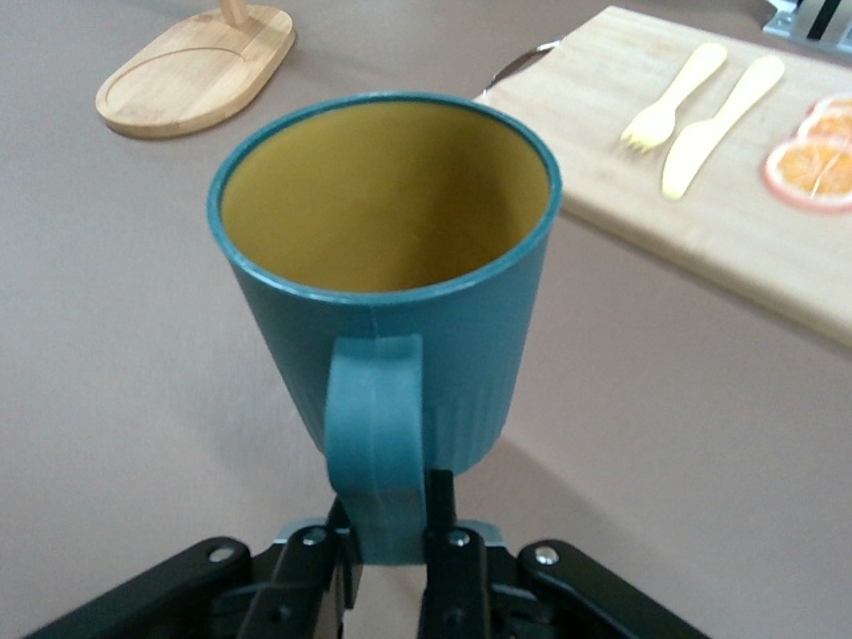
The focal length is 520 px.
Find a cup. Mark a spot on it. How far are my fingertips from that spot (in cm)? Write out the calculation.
Where the fingertips would meet: at (397, 520), depth: about 16.4 cm
Cup: at (382, 220), depth: about 16.5 cm
Forward = object depth - fingertip depth = 16.5 - 16.4 = 0.1 cm
Right of the fingertips: about -0.5 cm
Down from the fingertips: about -9.6 cm
Distance = sqrt(forward^2 + right^2 + down^2) = sqrt(0.1^2 + (-0.5)^2 + (-9.6)^2) = 9.6 cm
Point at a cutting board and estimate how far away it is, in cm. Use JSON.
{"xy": [782, 256], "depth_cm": 27.2}
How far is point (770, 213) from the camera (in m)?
0.290
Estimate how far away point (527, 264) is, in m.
0.105
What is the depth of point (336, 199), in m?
0.156
